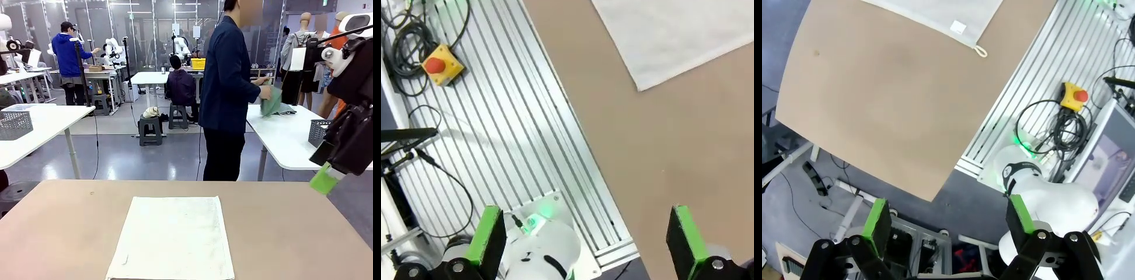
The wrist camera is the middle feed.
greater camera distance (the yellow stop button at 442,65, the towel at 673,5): the yellow stop button
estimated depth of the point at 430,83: 71 centimeters
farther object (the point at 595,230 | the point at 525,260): the point at 595,230
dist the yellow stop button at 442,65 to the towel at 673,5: 51 centimeters
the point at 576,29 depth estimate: 52 centimeters
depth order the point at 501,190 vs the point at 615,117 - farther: the point at 501,190
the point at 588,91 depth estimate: 52 centimeters
